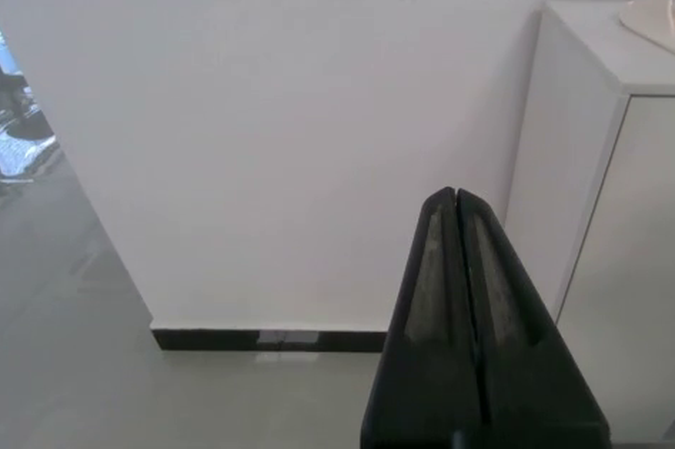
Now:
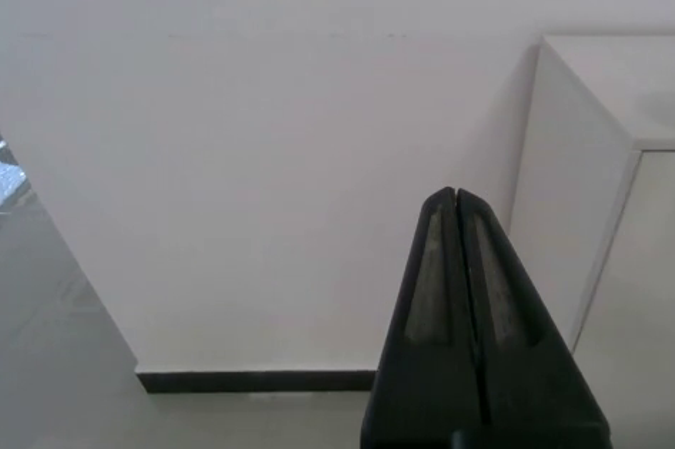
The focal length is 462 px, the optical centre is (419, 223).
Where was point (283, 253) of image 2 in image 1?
[294, 212]
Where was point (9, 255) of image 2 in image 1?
[25, 221]
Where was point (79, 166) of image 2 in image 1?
[103, 123]
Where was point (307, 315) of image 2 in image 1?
[316, 275]
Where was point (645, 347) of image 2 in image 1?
[634, 290]
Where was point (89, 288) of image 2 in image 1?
[103, 253]
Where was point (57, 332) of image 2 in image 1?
[74, 294]
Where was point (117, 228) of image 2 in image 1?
[138, 186]
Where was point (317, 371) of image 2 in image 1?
[324, 331]
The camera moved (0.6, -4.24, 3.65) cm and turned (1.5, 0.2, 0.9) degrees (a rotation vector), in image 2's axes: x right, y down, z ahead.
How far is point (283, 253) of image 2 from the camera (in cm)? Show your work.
Same point in image 1: (294, 212)
Lens distortion: small
With the camera's turn undone = (294, 212) rotated by (-1.5, -0.2, -0.9) degrees = (292, 226)
Disparity in y = 226 - 253 = -27 px
Pixels from centre = 226 - 223 = 3 px
Depth = (focal length * move down - pixels from centre * move ahead) / disparity = (462 * (-4.24) - 3 * 3.65) / (-27) = (-1958.88 - 10.95) / (-27) = -1969.83 / (-27) = 73.0 cm
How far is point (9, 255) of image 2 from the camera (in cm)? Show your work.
Same point in image 1: (25, 221)
Lens distortion: too large to triangulate
Depth ≈ 124.4 cm
